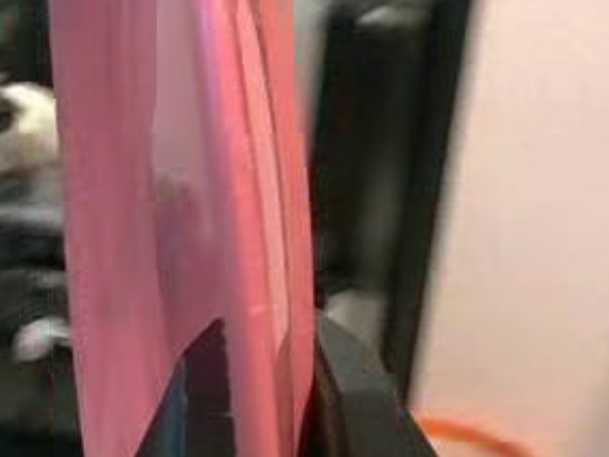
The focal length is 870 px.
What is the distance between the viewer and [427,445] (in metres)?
0.082

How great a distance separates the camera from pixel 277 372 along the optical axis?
0.230 feet

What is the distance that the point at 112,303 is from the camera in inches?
6.87

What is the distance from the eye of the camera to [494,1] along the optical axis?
3.755 ft

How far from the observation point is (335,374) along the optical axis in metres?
0.088

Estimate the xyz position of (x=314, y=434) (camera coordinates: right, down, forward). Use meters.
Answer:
(0.001, 0.020, 0.084)

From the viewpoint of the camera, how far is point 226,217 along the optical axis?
0.064 m

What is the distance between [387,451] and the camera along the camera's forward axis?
0.263 feet

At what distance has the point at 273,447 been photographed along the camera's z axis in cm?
6.7

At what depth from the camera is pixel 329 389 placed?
0.086 m
